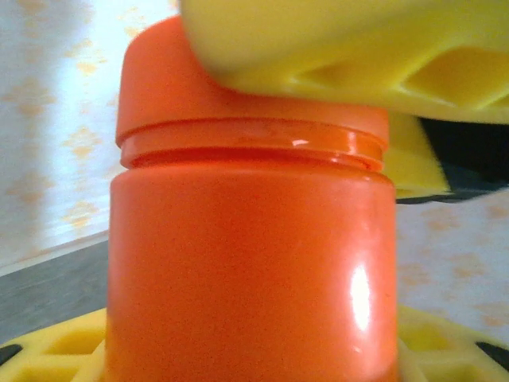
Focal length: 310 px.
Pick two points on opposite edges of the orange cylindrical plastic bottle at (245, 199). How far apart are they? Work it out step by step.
Physical size ≈ 5.3 cm
Endpoints: (110, 199), (394, 199)
Apparent size = 394 - 110 = 284 px
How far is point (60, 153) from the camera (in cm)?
45.7
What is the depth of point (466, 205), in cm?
53.4
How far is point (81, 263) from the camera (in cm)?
46.6
